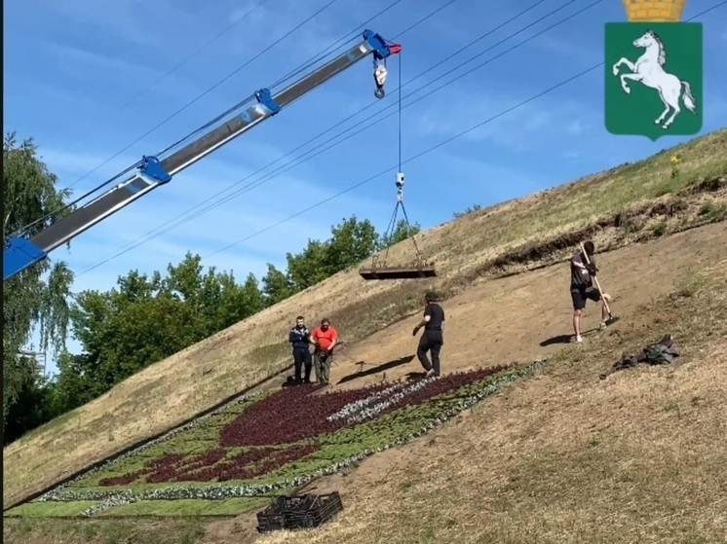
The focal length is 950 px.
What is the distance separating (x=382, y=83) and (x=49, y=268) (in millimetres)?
20639

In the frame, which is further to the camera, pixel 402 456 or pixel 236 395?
pixel 236 395

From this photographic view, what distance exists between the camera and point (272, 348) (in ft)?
112

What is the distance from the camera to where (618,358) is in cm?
1570

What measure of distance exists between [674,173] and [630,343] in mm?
17256

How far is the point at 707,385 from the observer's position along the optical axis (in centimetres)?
1277

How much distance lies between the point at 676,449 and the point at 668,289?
10.1 metres

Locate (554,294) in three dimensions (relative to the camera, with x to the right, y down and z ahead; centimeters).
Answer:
(497, 58, 2470)

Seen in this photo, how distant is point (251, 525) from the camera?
12.7m

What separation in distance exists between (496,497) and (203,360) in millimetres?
29934

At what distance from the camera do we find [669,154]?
41500 millimetres

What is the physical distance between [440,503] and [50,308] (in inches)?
1238

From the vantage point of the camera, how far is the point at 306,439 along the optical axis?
18.3 m

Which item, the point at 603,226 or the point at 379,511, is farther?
the point at 603,226

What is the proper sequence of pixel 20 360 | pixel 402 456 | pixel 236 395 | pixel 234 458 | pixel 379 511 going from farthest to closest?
pixel 20 360
pixel 236 395
pixel 234 458
pixel 402 456
pixel 379 511

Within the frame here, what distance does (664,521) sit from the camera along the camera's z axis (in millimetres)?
9023

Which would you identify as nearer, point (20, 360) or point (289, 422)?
point (289, 422)

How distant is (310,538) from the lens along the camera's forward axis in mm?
11406

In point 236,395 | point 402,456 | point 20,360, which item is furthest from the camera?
point 20,360

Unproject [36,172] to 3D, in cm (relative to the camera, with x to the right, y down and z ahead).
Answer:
(-1323, -402, 3834)

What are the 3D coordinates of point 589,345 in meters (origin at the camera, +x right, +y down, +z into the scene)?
(4.13, 1.36, 17.34)

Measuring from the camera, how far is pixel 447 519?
35.5 feet

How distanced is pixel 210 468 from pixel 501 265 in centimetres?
1589
